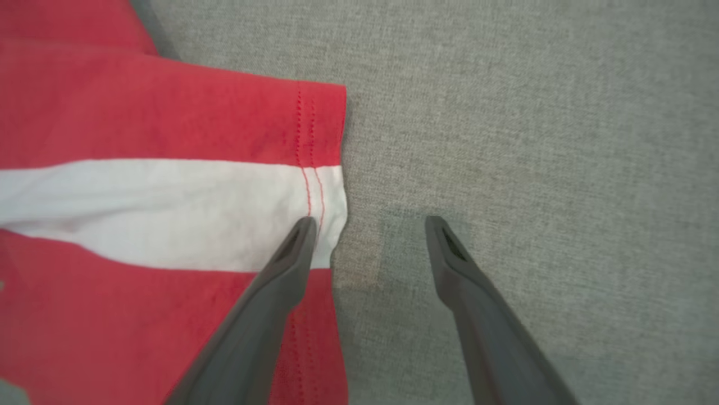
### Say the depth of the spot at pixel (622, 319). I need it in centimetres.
About 10.4 cm.

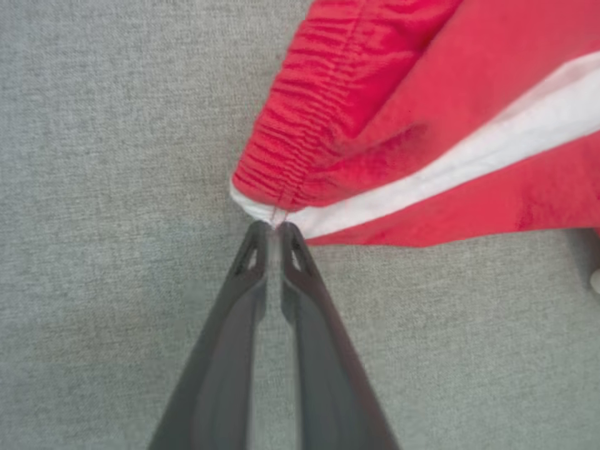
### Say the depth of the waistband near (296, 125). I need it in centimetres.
About 8.9 cm.

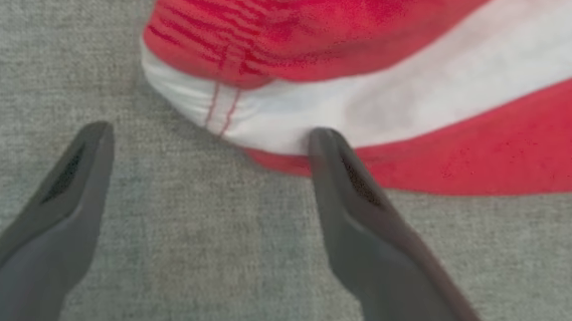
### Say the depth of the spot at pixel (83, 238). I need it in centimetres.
About 8.2 cm.

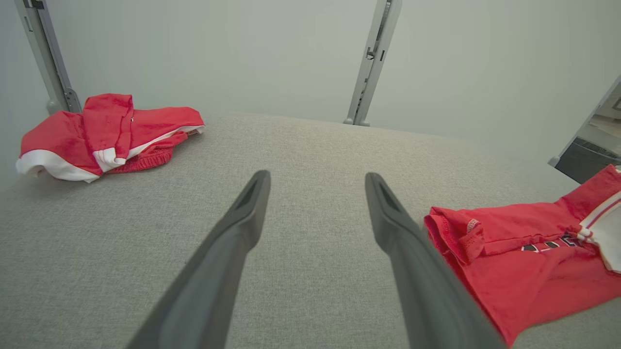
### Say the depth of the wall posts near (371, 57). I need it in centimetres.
About 83.2 cm.

